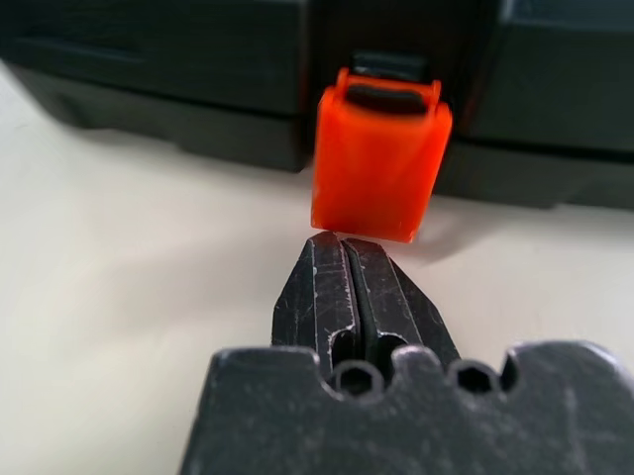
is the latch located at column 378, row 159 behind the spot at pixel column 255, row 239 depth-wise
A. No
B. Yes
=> A
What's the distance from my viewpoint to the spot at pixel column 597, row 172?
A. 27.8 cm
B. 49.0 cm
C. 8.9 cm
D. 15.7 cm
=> C
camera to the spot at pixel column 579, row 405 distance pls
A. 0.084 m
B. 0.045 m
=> B
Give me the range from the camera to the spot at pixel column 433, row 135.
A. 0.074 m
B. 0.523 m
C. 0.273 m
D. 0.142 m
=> A
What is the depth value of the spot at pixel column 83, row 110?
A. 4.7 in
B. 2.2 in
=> A
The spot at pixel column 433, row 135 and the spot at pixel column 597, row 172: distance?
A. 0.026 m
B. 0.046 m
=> B
